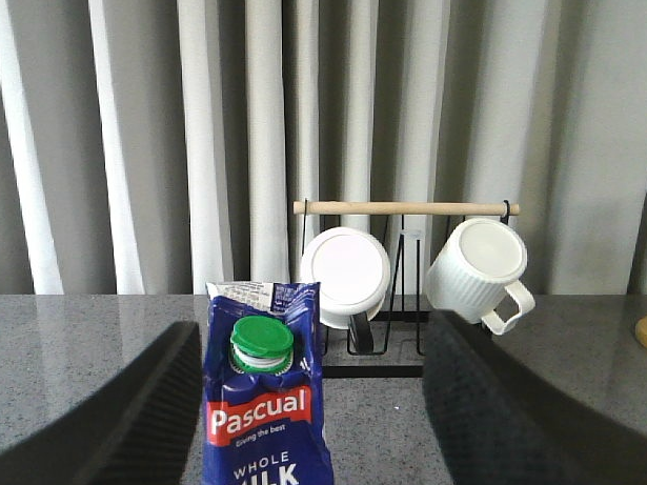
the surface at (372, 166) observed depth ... 28 in
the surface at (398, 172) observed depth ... 27 in
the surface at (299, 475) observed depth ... 10 in
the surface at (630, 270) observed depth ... 29 in
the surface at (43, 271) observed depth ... 28 in
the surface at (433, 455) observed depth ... 18 in
